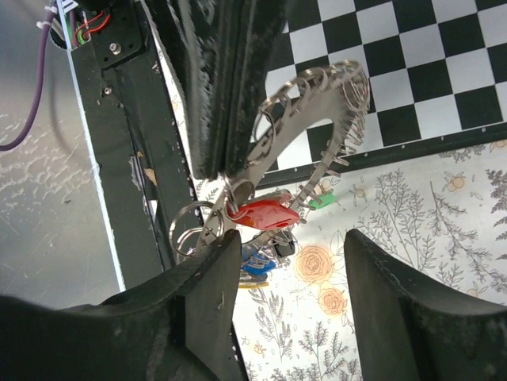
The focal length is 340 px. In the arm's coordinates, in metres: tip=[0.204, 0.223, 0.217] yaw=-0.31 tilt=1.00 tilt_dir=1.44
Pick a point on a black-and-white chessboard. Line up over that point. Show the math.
Black-and-white chessboard: at (455, 55)
Where the gripper would land: (348, 232)
Gap right in the picture ≈ 0.105 m
Gap up in the picture ≈ 0.163 m
Picture right, in the arm's axes = (cos(yaw), sin(yaw)) = (cos(-0.31), sin(-0.31)) = (0.952, -0.305)
Picture up, in the arm's axes = (-sin(yaw), cos(yaw)) = (0.305, 0.952)
Move = gap right · picture right + gap up · picture up = 0.105 · (0.952, -0.305) + 0.163 · (0.305, 0.952) = (0.150, 0.123) m
New position = tip + move = (0.204, 0.223) + (0.150, 0.123) = (0.354, 0.346) m
Distance to move = √(0.150² + 0.123²) = 0.194 m
Lined up before the move (within 0.02 m)? 0.194 ≥ 0.02, so no
